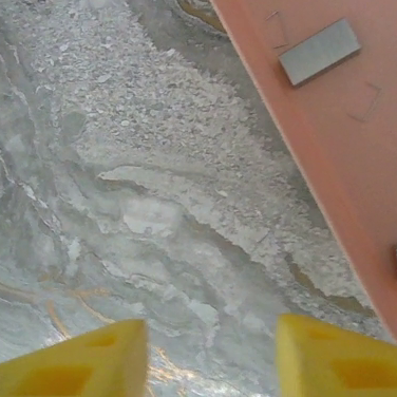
Is the staples located at (319,50) less than 8in away from the gripper tips or not? Return JSON.
=> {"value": true}
